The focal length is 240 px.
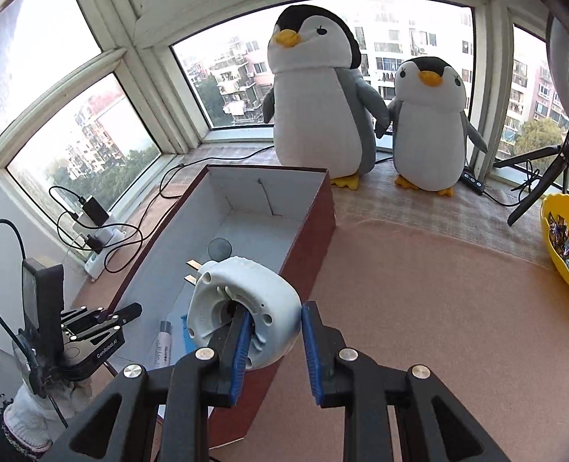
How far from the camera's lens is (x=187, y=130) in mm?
592

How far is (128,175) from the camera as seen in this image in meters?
0.546

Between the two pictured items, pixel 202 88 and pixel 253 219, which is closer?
pixel 253 219

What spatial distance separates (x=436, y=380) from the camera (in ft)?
0.183

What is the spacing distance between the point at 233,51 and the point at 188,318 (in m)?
0.540

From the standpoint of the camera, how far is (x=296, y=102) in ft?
1.066

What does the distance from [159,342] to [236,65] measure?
22.10 inches

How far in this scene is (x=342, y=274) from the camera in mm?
298

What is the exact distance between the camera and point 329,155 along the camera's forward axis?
363 mm

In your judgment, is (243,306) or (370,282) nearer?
(243,306)

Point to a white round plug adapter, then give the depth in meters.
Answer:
(247, 302), 0.107 meters

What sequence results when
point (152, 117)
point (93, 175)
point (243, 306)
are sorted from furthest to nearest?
point (152, 117) → point (93, 175) → point (243, 306)

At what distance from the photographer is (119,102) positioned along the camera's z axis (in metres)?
0.457

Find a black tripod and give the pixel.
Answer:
(546, 180)

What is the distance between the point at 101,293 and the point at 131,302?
225 mm

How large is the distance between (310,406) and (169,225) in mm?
283

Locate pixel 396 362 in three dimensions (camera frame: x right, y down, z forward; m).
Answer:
(0.124, 0.141, 0.214)

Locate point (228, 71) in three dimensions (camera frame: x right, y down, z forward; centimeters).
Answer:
(-12.8, -37.8, 46.7)

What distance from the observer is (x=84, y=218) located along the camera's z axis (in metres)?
0.399
